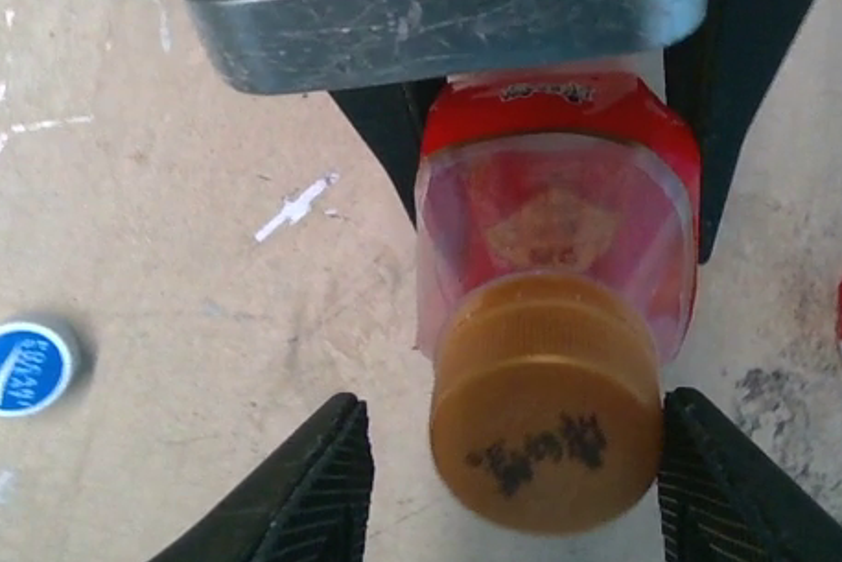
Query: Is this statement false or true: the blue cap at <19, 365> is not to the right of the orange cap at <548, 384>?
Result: true
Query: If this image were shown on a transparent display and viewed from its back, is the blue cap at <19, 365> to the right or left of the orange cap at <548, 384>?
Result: right
